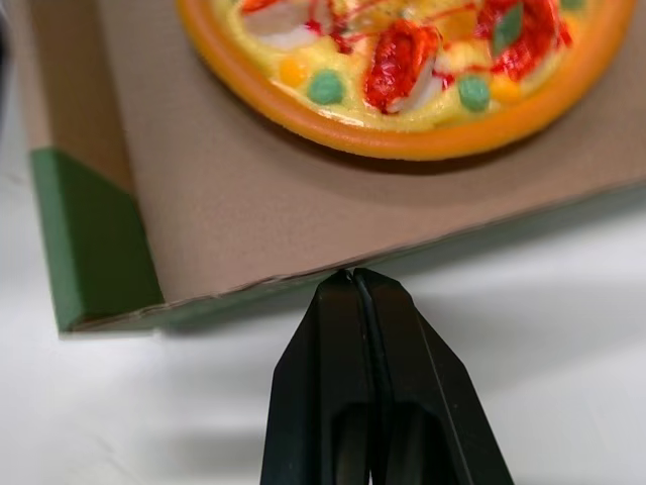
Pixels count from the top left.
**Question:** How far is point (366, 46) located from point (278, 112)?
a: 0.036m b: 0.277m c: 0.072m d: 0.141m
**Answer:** a

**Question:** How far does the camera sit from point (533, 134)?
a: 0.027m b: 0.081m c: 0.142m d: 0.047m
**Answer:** c

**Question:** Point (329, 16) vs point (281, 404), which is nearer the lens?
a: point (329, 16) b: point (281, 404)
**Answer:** b

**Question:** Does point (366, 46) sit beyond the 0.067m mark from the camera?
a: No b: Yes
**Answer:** b

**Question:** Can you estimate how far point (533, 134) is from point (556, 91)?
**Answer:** 0.016m

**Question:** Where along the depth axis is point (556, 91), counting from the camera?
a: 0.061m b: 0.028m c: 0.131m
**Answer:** c

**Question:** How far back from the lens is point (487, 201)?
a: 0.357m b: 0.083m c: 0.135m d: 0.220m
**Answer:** c

